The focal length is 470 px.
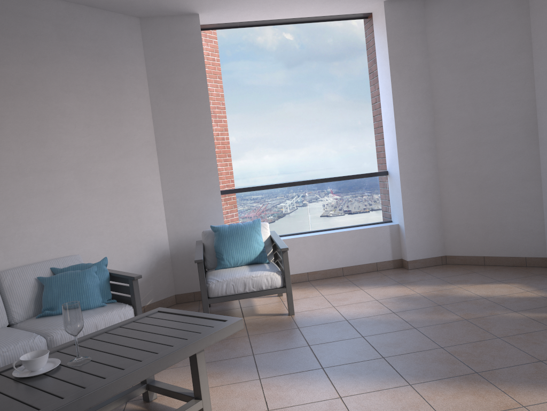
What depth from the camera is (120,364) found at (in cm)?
216

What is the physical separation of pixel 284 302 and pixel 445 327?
158cm

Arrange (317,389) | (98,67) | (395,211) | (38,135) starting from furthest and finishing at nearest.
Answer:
1. (395,211)
2. (98,67)
3. (38,135)
4. (317,389)

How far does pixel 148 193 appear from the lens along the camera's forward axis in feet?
15.4

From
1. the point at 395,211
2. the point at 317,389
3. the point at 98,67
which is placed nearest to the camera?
the point at 317,389

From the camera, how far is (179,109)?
4.80 meters

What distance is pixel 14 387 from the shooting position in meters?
2.03

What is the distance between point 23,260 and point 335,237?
10.1ft

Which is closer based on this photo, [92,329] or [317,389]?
[317,389]

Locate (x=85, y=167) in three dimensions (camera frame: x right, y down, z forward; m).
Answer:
(-1.65, -0.33, 4.16)

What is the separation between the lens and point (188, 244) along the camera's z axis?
16.0 feet

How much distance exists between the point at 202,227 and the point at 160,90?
145cm

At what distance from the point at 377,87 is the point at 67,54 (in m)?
3.30

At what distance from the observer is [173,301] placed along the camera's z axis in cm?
487

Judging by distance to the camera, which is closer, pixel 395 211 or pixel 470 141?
pixel 470 141

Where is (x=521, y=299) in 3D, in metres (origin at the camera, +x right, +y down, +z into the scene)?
(2.00, 0.76, 3.83)

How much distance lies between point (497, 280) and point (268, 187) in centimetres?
249

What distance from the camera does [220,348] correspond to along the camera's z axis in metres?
3.52

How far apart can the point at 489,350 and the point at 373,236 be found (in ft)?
8.02

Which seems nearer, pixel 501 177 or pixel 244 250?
pixel 244 250

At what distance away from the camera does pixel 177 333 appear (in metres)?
2.50

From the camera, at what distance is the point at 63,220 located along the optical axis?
13.1 feet

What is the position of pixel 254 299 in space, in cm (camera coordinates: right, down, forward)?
(-19, 94, 473)
